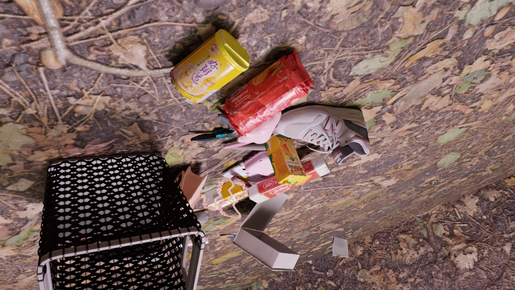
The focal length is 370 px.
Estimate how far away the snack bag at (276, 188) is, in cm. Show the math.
Opposite edges: (249, 197), (326, 163)
True size ~ 22.5 cm
Size in pixels = sqrt((326 - 249)**2 + (197 - 163)**2) = 84 px
Depth = focal length * true size / size in pixels = 370 * 22.5 / 84 = 99.1 cm
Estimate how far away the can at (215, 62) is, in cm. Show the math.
Opposite edges: (180, 93), (239, 44)
True size ~ 11.4 cm
Size in pixels = sqrt((239 - 180)**2 + (93 - 44)**2) = 77 px
Depth = focal length * true size / size in pixels = 370 * 11.4 / 77 = 54.8 cm
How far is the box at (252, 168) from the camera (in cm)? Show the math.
Opposite edges: (223, 176), (267, 154)
True size ~ 13.2 cm
Size in pixels = sqrt((267 - 223)**2 + (176 - 154)**2) = 49 px
Depth = focal length * true size / size in pixels = 370 * 13.2 / 49 = 99.7 cm
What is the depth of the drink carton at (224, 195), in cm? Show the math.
Opposite edges: (203, 204), (246, 187)
True size ~ 13.2 cm
Size in pixels = sqrt((246 - 203)**2 + (204 - 187)**2) = 46 px
Depth = focal length * true size / size in pixels = 370 * 13.2 / 46 = 106.2 cm
